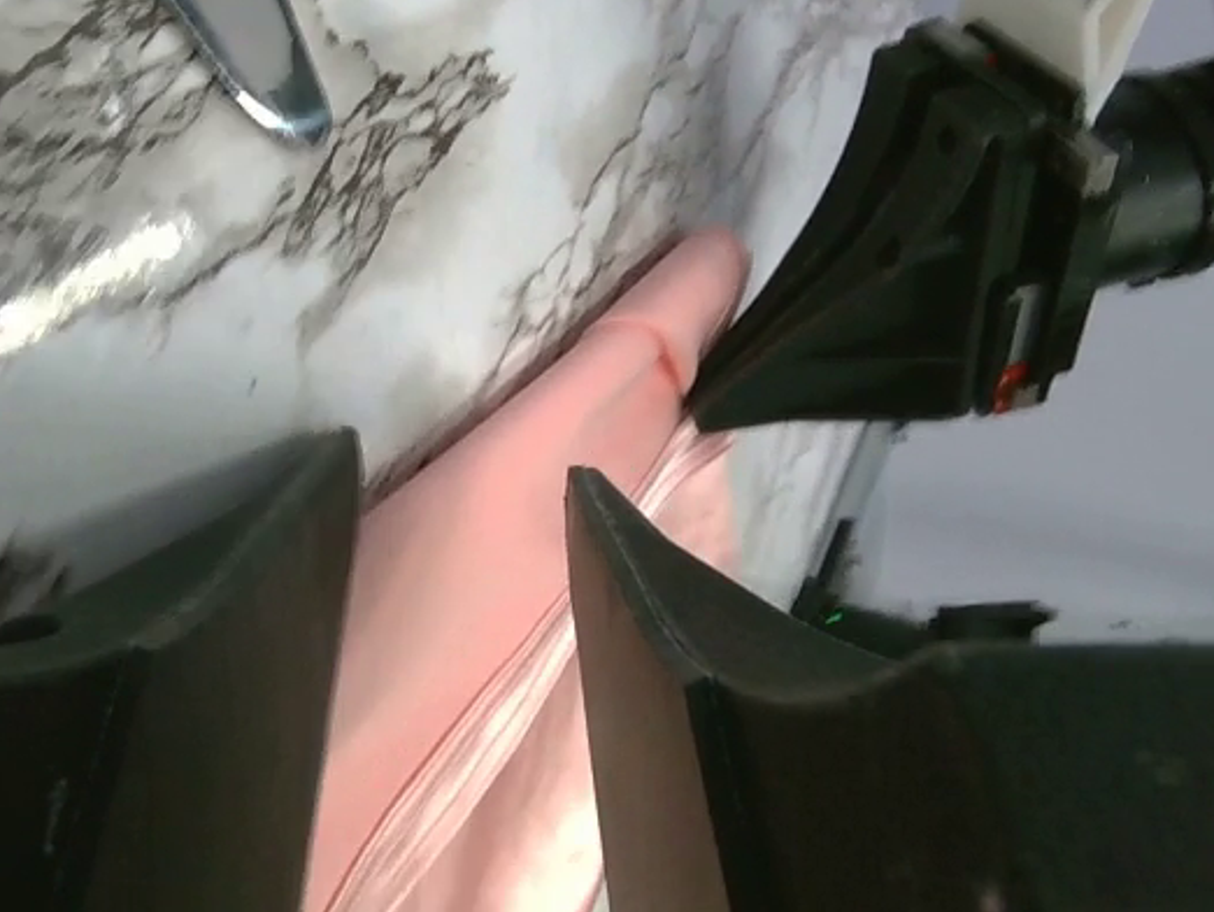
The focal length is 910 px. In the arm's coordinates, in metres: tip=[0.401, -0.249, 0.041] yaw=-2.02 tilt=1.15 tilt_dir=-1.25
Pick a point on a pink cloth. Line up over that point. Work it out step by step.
Pink cloth: pixel (459, 796)
Going straight down, the gripper lands at: (356, 468)
Offset right in the picture ≈ 0.033 m
Offset up in the picture ≈ -0.084 m
Picture right, in the arm's axes = (cos(yaw), sin(yaw)) = (cos(-2.02), sin(-2.02)) = (-0.434, -0.901)
Picture up, in the arm's axes = (-sin(yaw), cos(yaw)) = (0.901, -0.434)
Move = offset right * picture right + offset up * picture up = 0.033 * (-0.434, -0.901) + (-0.084) * (0.901, -0.434) = (-0.090, 0.007) m
New position = tip + move = (0.401, -0.249) + (-0.090, 0.007) = (0.311, -0.242) m
Length of the move = sqrt((-0.090)^2 + 0.007^2) = 0.090 m
Lined up already (within 0.02 m)? 0.090 >= 0.02, so no
